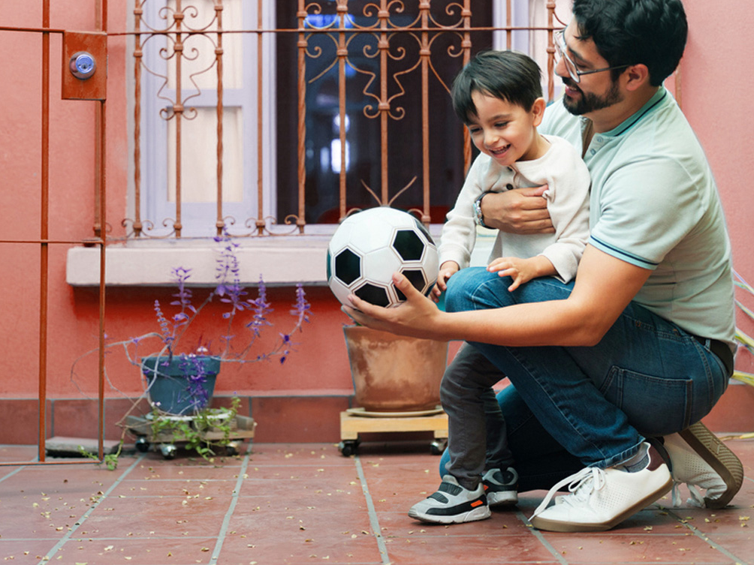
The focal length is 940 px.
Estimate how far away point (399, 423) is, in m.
3.225
